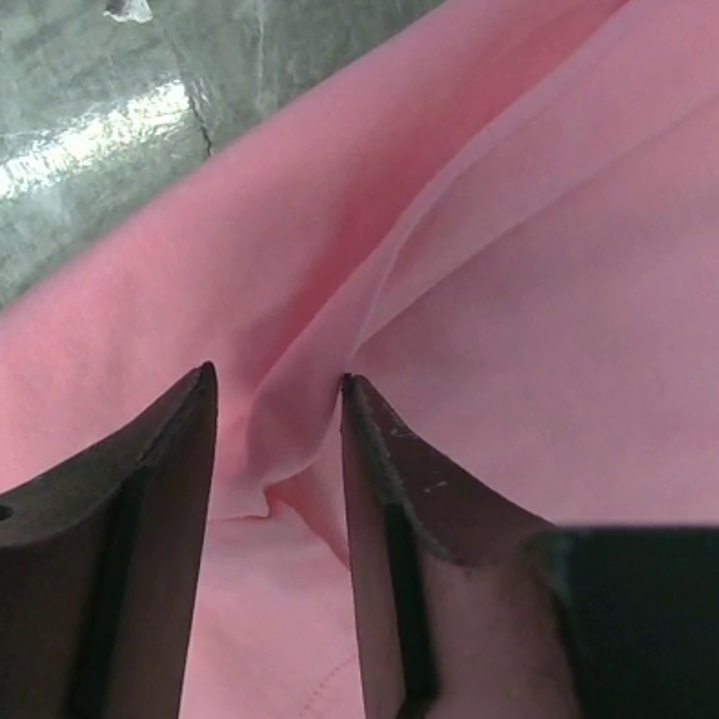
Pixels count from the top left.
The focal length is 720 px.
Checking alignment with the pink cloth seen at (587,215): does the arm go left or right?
Right

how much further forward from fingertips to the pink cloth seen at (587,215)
1.5in

